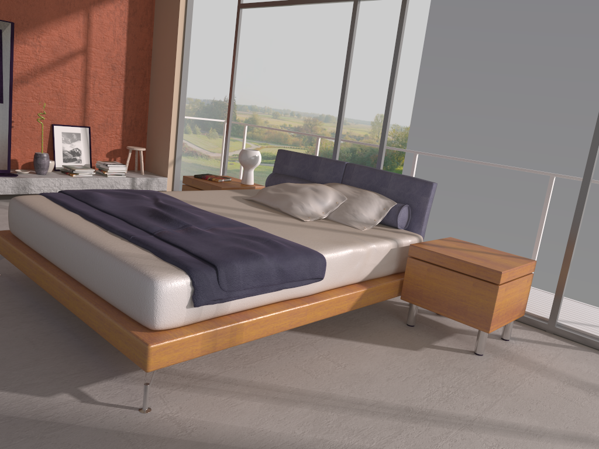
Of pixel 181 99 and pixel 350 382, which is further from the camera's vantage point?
pixel 181 99

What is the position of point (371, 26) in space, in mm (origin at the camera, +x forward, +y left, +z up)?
(23017, -3205, 8786)

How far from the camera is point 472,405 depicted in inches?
102

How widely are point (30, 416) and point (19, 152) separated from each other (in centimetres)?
475

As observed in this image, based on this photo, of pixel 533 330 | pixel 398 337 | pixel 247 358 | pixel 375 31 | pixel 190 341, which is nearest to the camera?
pixel 190 341

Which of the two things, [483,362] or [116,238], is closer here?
[116,238]

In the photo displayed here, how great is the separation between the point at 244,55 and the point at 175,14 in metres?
16.9

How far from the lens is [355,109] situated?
77.9 feet

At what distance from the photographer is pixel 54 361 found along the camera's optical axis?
252cm

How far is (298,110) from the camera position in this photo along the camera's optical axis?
2347 cm

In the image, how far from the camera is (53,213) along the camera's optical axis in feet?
9.97

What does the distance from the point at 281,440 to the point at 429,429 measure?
2.27 ft

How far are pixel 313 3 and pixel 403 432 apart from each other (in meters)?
4.18

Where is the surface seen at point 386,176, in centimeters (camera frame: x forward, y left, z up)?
(409, -69, 38)

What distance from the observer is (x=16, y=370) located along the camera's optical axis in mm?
2389

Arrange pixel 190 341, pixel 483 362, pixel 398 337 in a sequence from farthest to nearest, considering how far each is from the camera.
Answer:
pixel 398 337, pixel 483 362, pixel 190 341

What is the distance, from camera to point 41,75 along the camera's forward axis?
235 inches

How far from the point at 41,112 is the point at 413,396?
214 inches

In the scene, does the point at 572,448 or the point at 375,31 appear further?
the point at 375,31

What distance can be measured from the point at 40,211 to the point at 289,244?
1.49 m

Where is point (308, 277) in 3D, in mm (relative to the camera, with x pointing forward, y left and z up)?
(2803, -49, -286)

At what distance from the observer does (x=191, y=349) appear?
231 centimetres

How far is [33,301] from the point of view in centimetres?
315
